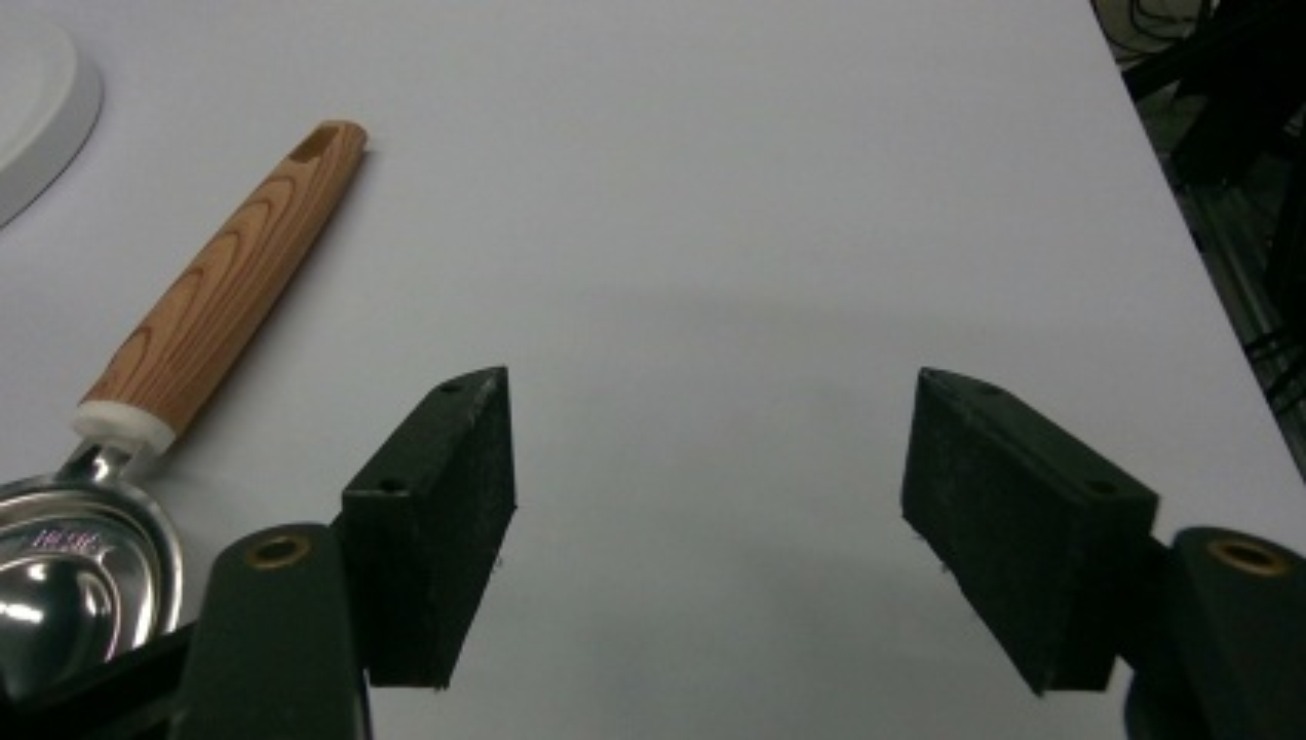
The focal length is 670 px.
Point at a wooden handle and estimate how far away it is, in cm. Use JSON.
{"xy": [180, 353], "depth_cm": 14.8}
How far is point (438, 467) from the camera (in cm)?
7.3
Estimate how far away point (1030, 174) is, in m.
0.202
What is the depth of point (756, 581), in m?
0.132
